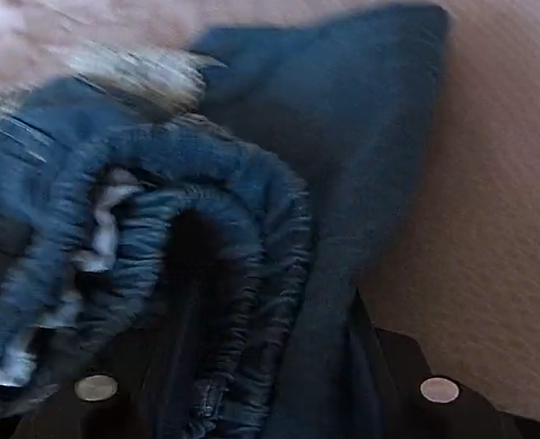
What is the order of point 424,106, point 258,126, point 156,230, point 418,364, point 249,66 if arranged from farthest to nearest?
point 249,66, point 258,126, point 424,106, point 156,230, point 418,364

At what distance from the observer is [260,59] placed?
0.18 metres

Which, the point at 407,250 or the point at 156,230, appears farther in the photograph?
the point at 407,250

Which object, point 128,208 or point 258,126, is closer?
point 128,208

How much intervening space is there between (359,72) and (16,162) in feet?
0.38

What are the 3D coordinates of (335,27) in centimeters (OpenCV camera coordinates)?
(2.3, -6.7, 16.7)

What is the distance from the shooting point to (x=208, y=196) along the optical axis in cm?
11.4

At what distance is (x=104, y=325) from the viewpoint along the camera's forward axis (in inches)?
4.26

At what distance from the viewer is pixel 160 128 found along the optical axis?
11.7 cm

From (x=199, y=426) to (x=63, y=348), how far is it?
3.6cm

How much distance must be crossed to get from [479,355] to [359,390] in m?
0.04

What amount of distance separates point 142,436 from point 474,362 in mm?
86

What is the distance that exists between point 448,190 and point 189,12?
0.19m

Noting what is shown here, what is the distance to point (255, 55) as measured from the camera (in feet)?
0.60

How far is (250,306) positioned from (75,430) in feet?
0.17

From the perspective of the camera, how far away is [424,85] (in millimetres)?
141

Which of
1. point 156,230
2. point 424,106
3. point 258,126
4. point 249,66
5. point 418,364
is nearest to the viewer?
point 418,364

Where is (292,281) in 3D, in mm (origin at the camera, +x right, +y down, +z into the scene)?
(5, 14, 116)

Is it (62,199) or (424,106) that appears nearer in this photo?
(62,199)

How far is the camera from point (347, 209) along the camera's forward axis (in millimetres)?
126

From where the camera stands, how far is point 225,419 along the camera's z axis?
0.10 metres

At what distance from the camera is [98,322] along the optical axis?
0.11 meters

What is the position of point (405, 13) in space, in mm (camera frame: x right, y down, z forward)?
(46, -68, 154)
